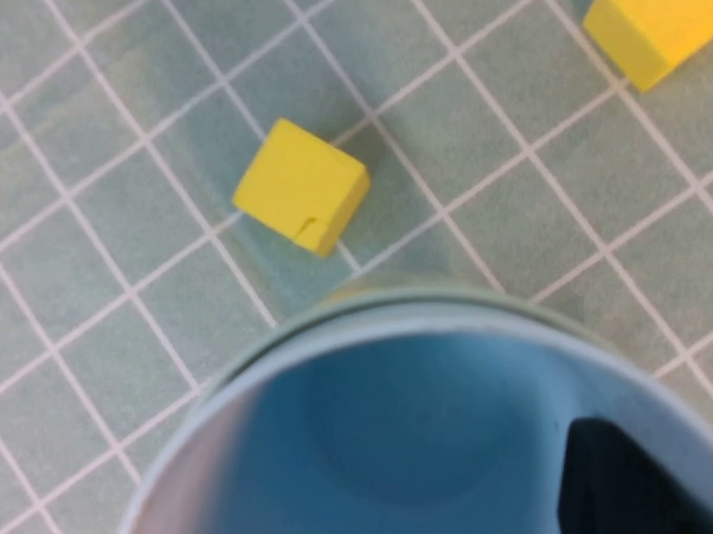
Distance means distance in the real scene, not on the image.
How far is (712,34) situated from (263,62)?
16.1 centimetres

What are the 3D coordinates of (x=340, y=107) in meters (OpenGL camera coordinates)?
(-0.006, 0.063, -0.282)

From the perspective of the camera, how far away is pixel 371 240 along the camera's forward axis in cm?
27.8

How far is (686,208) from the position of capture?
10.57 inches

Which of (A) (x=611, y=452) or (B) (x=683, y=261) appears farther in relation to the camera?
(B) (x=683, y=261)

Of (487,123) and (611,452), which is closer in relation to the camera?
(611,452)

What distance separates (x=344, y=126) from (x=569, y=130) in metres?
0.085

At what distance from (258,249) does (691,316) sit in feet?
0.536

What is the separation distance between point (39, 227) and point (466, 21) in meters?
0.188

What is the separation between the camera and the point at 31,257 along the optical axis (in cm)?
28.8

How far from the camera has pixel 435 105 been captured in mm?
279

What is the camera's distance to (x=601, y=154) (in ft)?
0.893

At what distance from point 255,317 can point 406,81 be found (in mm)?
110

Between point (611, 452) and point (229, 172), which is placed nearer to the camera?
point (611, 452)

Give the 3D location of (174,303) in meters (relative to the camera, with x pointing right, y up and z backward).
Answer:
(-0.072, -0.015, -0.283)

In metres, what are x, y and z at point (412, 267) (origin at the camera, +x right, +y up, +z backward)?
(0.022, 0.000, -0.276)

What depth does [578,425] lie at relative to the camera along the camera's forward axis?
0.367ft

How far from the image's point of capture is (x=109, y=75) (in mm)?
289

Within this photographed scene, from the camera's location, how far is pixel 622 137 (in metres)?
0.272

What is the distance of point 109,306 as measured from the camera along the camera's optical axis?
0.934ft

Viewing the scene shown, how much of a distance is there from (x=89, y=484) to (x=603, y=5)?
0.261m
